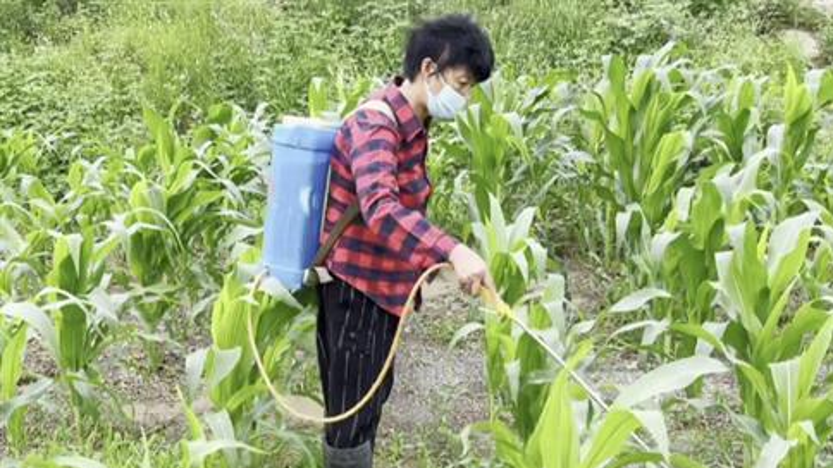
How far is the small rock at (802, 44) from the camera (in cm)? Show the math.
Opposite edges: (786, 30), (815, 58)
True size ≈ 35.1 cm
Size in pixels = √((815 − 786)² + (58 − 30)²) = 40 px
Focal length ≈ 1080 px
Distance from the camera = focal length × true size ÷ size in pixels = 1080 × 35.1 ÷ 40 = 947.7 cm
